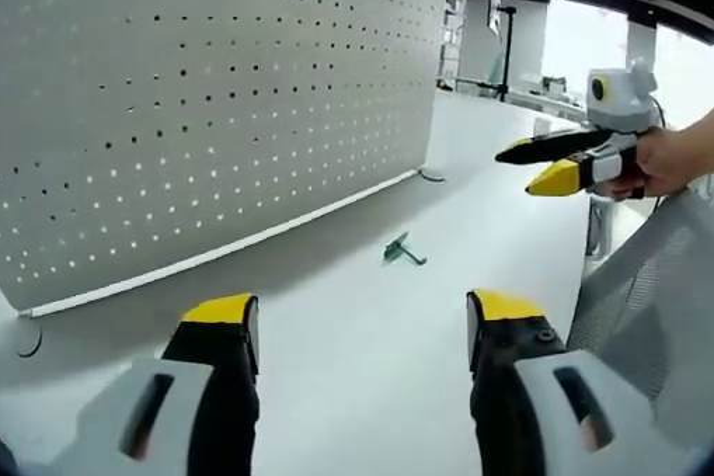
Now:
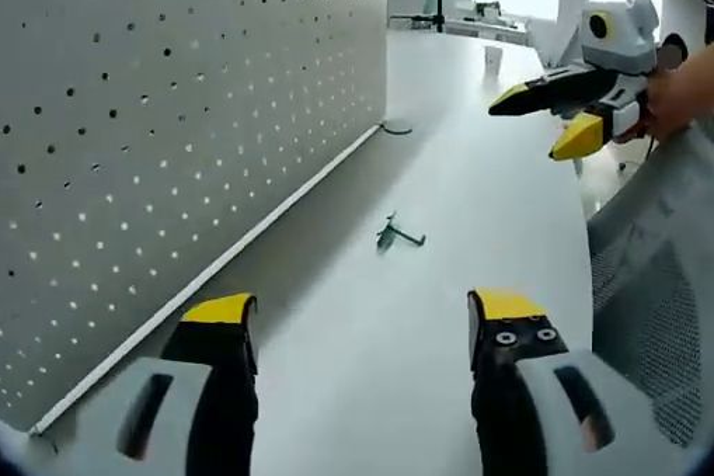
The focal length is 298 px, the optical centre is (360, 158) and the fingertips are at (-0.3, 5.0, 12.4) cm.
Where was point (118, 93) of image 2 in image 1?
[190, 88]
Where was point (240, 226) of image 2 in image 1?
[262, 221]
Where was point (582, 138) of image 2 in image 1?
[557, 178]
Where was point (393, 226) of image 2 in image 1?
[402, 245]
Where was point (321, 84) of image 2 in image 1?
[369, 121]
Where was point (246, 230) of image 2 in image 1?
[267, 226]
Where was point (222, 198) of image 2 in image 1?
[251, 193]
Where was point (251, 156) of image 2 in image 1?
[285, 166]
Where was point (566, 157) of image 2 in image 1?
[541, 194]
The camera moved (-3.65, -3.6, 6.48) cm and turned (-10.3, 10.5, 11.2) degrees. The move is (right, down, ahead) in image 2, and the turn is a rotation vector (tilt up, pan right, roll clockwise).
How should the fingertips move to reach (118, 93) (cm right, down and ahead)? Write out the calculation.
Same point in image 1: (190, 88)
Lens distortion: too large to triangulate
Depth by eye ≈ 14.2 cm
Right of the camera ≈ -15.7 cm
Down from the camera ≈ -4.2 cm
Offset = (right, down, depth) − fingertips = (-15.7, -4.2, 14.2) − (-0.3, 5.0, 12.4) = (-15.4, -9.2, 1.8) cm
Is that point where the fingertips would close? no
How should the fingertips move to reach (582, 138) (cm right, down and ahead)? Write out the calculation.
Same point in image 1: (557, 178)
Lens distortion: too large to triangulate
Depth by eye ≈ 16.6 cm
Right of the camera ≈ 15.6 cm
Down from the camera ≈ -1.4 cm
Offset = (right, down, depth) − fingertips = (15.6, -1.4, 16.6) − (-0.3, 5.0, 12.4) = (15.9, -6.4, 4.2) cm
Is that point where the fingertips would close? no
